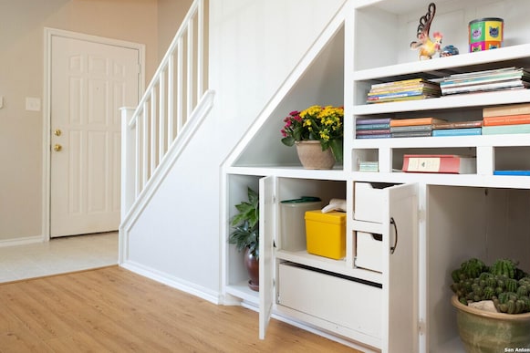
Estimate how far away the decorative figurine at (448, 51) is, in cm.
199.3
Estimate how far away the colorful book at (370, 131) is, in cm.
213.9
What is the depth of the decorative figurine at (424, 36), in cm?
206.2
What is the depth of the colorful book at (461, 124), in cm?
187.5
